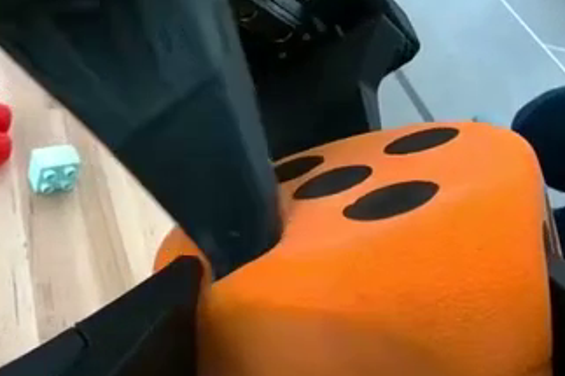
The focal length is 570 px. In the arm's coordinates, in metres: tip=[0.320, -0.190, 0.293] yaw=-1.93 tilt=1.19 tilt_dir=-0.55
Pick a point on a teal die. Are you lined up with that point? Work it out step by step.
Teal die: at (56, 163)
Going straight down, the gripper lands at: (352, 275)
Error right in the picture ~ -0.090 m
Error up in the picture ~ 0.257 m
Picture right, in the arm's axes = (cos(yaw), sin(yaw)) = (cos(-1.93), sin(-1.93)) = (-0.352, -0.936)
Picture up, in the arm's axes = (-sin(yaw), cos(yaw)) = (0.936, -0.352)
Move = error right * picture right + error up * picture up = -0.090 * (-0.352, -0.936) + 0.257 * (0.936, -0.352) = (0.272, -0.006) m
Goal = tip + move = (0.320, -0.190) + (0.272, -0.006) = (0.592, -0.196) m
Distance to move = sqrt(0.272**2 + (-0.006)**2) = 0.272 m
Lined up (within 0.02 m)? 0.272 >= 0.02, so no
